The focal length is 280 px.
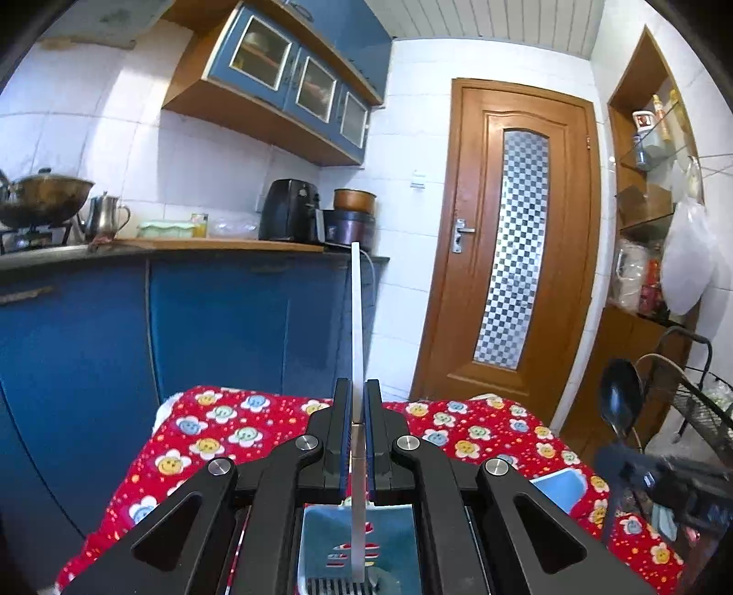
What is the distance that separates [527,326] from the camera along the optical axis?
1.287 metres

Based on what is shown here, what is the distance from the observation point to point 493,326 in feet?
4.489

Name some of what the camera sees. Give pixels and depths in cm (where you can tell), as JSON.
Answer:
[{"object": "light-blue tray", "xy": [321, 540], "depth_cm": 12.0}, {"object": "flat pale utensil handle", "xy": [358, 320]}]

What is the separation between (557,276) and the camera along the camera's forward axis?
117.1 centimetres

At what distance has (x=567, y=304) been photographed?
116.1cm

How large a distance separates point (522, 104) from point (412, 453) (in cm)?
179.3

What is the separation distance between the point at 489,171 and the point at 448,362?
3.489 feet

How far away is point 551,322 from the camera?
3.984ft

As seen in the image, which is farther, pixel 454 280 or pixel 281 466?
pixel 454 280

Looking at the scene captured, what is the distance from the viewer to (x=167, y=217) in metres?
0.858

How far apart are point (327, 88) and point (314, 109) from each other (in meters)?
0.179

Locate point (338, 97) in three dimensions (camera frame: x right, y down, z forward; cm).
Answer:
(-10.7, -108.2, 111.0)

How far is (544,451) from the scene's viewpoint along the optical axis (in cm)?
31.5

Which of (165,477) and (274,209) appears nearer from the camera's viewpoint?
(165,477)

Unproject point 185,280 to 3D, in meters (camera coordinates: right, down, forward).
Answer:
(-0.383, -0.073, 0.535)

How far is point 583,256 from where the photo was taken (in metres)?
1.083

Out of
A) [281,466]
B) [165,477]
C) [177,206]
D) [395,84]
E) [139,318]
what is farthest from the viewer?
[395,84]

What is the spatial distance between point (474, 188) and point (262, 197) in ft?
3.576
